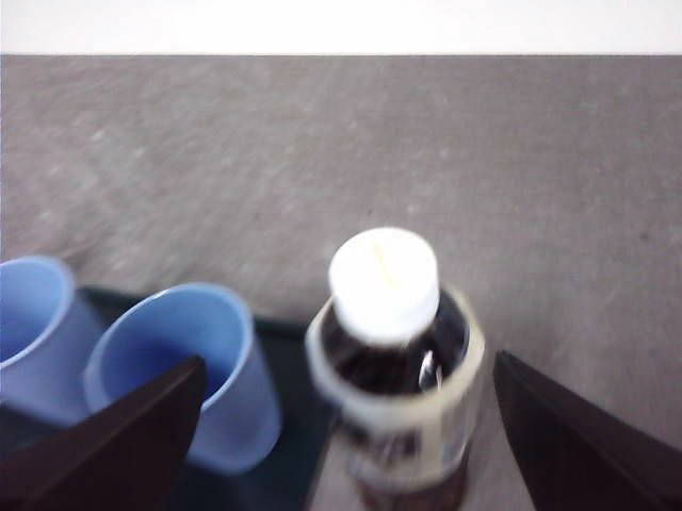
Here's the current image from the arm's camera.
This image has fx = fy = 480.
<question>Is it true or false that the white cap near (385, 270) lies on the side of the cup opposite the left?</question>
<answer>True</answer>
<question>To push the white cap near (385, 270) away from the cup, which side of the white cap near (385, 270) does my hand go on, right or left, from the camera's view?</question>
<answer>Left</answer>
